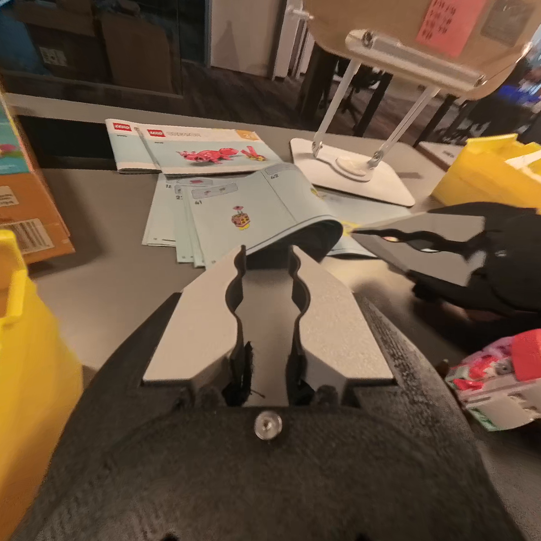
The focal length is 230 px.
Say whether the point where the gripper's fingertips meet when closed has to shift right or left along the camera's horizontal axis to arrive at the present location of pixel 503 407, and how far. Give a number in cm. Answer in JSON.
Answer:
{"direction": "right", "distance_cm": 13.6}

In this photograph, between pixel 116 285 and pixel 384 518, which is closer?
pixel 384 518

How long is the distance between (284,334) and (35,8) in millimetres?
2973

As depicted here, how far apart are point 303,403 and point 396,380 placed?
0.118m

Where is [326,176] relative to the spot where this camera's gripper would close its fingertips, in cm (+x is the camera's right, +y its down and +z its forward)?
(9.3, -14.2, 22.9)

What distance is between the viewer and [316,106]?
8.521 feet

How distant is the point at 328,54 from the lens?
2223mm

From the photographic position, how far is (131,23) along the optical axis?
1775 mm

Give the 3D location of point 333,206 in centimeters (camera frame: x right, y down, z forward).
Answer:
(9.4, -9.4, 33.6)

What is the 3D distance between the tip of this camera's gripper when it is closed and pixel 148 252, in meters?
0.124

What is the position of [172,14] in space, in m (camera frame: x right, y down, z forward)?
(-1.208, -3.141, 2.785)

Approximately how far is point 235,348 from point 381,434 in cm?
4.3

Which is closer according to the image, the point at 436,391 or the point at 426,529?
the point at 426,529

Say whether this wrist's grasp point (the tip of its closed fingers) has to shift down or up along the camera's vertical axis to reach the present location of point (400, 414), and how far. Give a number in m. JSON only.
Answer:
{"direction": "down", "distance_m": 0.050}

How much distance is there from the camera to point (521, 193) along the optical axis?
34.5 centimetres

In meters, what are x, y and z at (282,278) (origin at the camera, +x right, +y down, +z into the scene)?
(0.012, 0.008, 0.227)

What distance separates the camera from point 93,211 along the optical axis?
22.0 cm

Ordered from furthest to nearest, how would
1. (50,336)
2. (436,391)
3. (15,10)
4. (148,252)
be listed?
1. (15,10)
2. (148,252)
3. (50,336)
4. (436,391)

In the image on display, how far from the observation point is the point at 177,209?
0.249 m

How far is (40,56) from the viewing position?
6.049 feet

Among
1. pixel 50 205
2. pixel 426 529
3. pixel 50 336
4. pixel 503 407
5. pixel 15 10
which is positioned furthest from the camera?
pixel 15 10

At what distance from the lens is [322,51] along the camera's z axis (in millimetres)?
2212

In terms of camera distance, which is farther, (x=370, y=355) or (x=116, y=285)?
(x=116, y=285)

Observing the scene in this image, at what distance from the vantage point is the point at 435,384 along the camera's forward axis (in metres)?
0.062

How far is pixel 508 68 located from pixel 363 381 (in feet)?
1.746

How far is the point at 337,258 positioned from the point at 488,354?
5.89 inches

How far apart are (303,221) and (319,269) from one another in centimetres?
11.1
